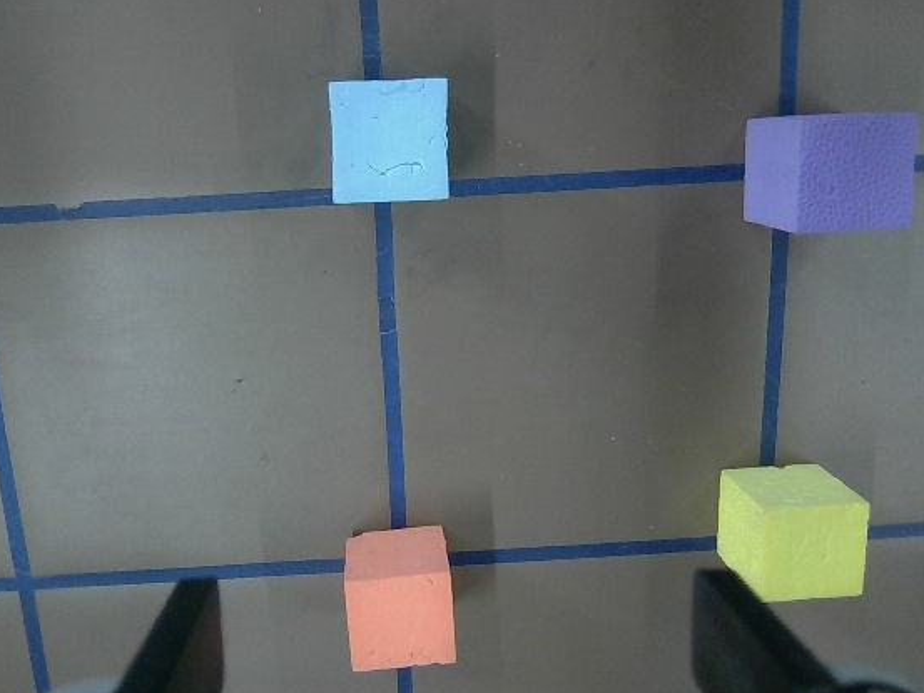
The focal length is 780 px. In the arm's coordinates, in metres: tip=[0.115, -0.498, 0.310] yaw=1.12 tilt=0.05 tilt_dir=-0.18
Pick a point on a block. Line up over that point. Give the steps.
Block: at (789, 523)
Where the gripper would land: (408, 326)
Error right in the picture: about 0.211 m
Error up in the picture: about -0.109 m
Picture right, in the arm's axes = (cos(yaw), sin(yaw)) = (cos(1.12), sin(1.12)) = (0.436, 0.900)
Picture up, in the arm's axes = (-sin(yaw), cos(yaw)) = (-0.900, 0.436)
Move = error right * picture right + error up * picture up = 0.211 * (0.436, 0.900) + (-0.109) * (-0.900, 0.436) = (0.190, 0.142) m
New position = tip + move = (0.115, -0.498) + (0.190, 0.142) = (0.305, -0.356) m
Distance to move = sqrt(0.190^2 + 0.142^2) = 0.237 m
Already lined up (within 0.02 m)? 0.237 >= 0.02, so no
